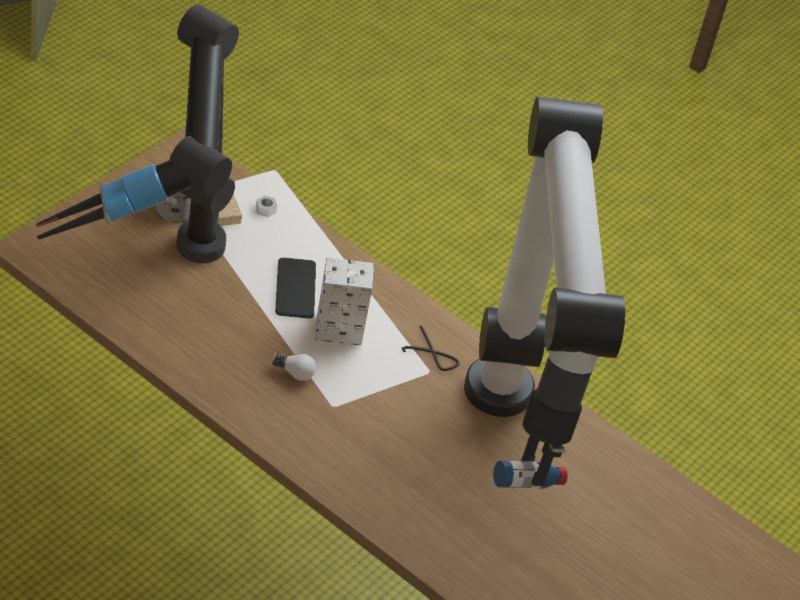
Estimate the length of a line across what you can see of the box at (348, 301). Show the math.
Physical span: about 8.9 cm
Edges: (320, 297), (368, 305)
Span in pixels = sqrt((368 - 320)^2 + (305 - 297)^2) = 49 px
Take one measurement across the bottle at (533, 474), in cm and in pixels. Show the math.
Physical span: about 12.6 cm
Edges: (493, 473), (567, 476)
Span in pixels = sqrt((567 - 493)^2 + (476 - 473)^2) = 74 px
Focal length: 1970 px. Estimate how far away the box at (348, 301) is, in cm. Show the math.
Depth = focal length * physical span / span in pixels = 1970 * 8.9 / 49 = 357.8 cm
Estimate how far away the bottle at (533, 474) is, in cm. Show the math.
Depth = focal length * physical span / span in pixels = 1970 * 12.6 / 74 = 335.4 cm
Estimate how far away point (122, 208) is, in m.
3.277
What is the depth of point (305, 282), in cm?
382.9
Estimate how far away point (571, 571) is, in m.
3.439
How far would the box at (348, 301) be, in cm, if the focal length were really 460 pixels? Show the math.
Depth = focal length * physical span / span in pixels = 460 * 8.9 / 49 = 83.6 cm
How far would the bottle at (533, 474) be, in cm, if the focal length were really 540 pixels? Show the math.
Depth = focal length * physical span / span in pixels = 540 * 12.6 / 74 = 91.9 cm
